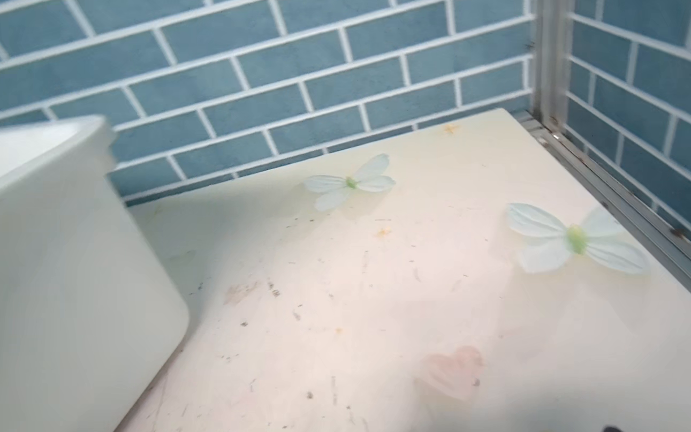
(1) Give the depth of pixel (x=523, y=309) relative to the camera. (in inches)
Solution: I'd estimate 8.6in.
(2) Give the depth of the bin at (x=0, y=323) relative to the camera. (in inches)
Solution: I'd estimate 7.5in.
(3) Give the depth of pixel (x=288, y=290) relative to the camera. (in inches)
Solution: I'd estimate 12.0in.
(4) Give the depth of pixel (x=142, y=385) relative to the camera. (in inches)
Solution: I'd estimate 10.1in.
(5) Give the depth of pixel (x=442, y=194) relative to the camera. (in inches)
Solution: I'd estimate 13.7in.
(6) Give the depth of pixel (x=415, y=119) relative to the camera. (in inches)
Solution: I'd estimate 19.1in.
